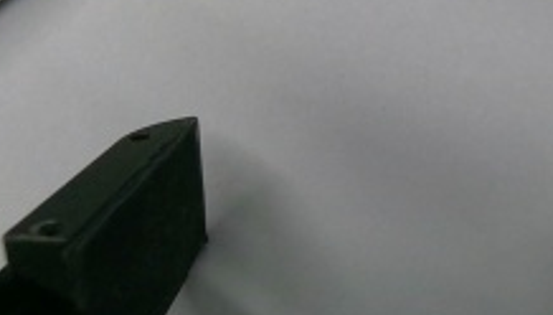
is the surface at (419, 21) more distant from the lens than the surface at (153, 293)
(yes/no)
Yes
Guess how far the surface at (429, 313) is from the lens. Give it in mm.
94
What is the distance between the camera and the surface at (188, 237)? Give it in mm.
87
